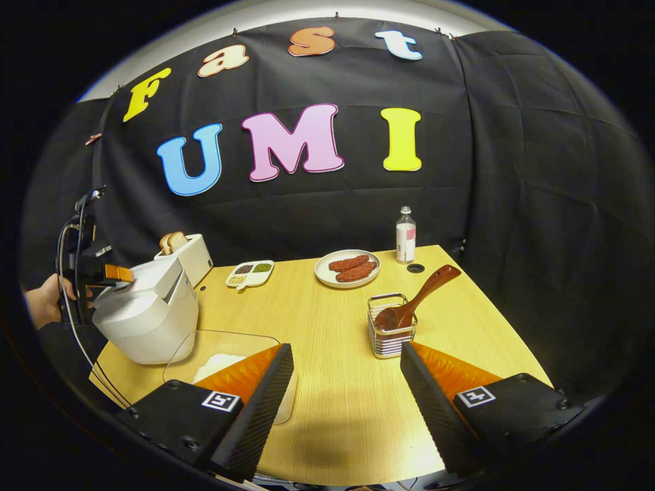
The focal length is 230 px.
**How far away from the viewer does pixel (417, 327) sit (metres)?**
0.401 m

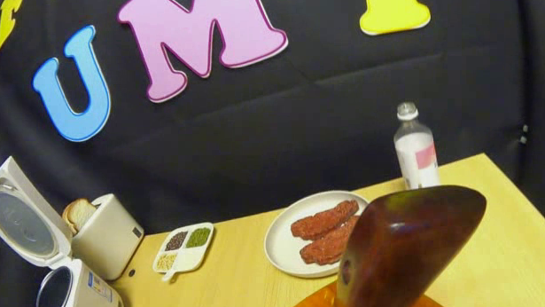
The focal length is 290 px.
**How far away from the viewer does pixel (169, 121) sit (metres)?**
0.668 m

